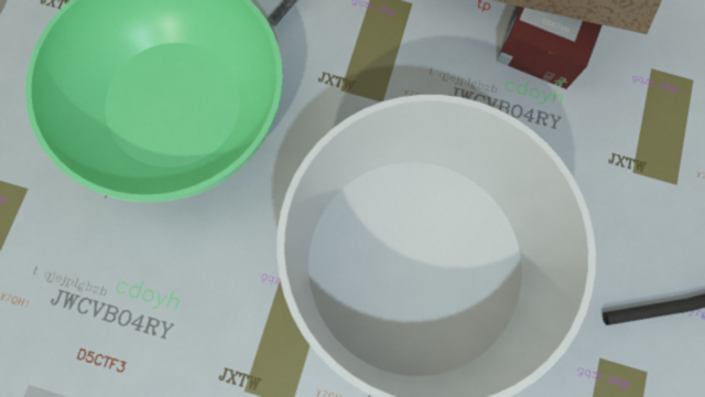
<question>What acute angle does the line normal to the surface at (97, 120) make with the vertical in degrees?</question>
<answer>33</answer>
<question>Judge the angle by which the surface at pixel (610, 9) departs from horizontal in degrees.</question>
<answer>90</answer>
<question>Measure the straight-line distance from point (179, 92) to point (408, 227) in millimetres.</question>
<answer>139</answer>
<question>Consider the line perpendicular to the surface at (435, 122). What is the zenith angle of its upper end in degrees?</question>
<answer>85</answer>
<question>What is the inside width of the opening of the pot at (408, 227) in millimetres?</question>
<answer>118</answer>
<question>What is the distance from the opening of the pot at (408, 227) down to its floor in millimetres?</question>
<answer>64</answer>
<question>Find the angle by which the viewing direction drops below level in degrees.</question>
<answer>76</answer>
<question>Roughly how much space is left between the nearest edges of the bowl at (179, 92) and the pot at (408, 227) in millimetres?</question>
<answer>32</answer>
